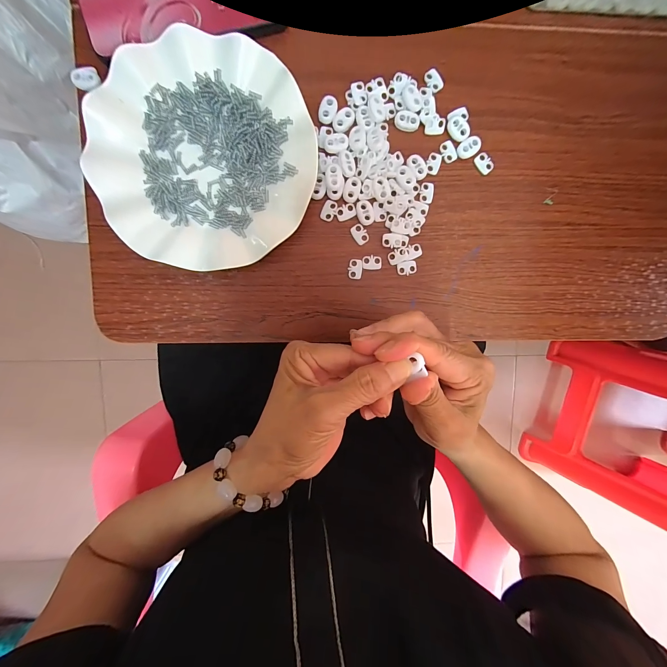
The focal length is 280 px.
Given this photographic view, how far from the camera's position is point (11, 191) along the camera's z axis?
0.468m

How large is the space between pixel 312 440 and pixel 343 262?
171 millimetres

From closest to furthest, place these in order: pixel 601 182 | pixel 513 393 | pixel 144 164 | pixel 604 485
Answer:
pixel 144 164 → pixel 601 182 → pixel 604 485 → pixel 513 393

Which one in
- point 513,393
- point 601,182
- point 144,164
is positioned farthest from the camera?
point 513,393

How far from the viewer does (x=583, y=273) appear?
285 millimetres

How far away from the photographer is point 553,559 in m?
0.266

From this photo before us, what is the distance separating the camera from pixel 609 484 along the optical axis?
25.26 inches

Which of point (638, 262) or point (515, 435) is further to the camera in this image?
point (515, 435)

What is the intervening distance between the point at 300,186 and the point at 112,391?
0.862m

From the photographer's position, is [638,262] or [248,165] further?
[638,262]

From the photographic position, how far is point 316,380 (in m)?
0.184

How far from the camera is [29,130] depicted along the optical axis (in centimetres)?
41.4

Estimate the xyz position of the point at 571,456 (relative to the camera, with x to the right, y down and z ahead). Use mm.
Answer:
(606, 313, 715)

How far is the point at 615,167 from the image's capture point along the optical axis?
27.4 cm

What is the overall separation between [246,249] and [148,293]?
4.23 inches

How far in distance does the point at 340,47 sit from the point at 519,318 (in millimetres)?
307

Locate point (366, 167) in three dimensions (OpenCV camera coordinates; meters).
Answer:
(0.030, -0.151, 0.255)

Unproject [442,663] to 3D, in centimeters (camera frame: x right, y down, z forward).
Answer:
(6.2, 18.9, 16.1)

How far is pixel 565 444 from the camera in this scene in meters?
0.727

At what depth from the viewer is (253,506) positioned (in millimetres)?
193

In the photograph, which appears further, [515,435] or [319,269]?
[515,435]

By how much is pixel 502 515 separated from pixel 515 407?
2.264 feet

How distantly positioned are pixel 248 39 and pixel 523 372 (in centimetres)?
94.7
